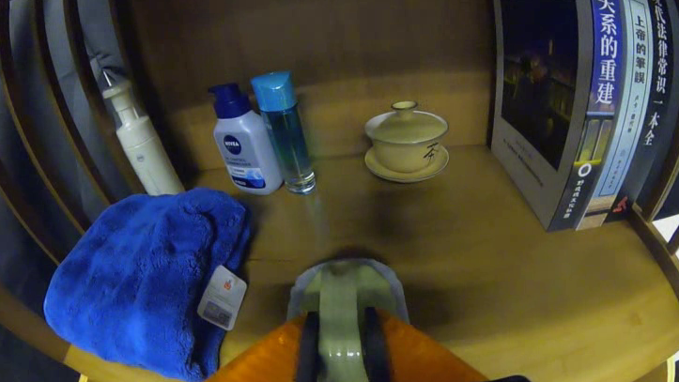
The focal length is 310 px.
distance the blue-capped bottle at <285, 130> to the spot at pixel <532, 202>:
24.6 centimetres.
camera range to the blue-capped bottle at <285, 130>:
27.8 centimetres.
the white lotion bottle at <245, 146> observed depth:
29.2 centimetres.
nearer to lens (the lidded tea bowl at <406, 141> / the blue towel at <146, 278>):
The blue towel.
more distant: the spot at pixel <470, 121> or the pump bottle at <139, 137>:
The spot at pixel <470, 121>.
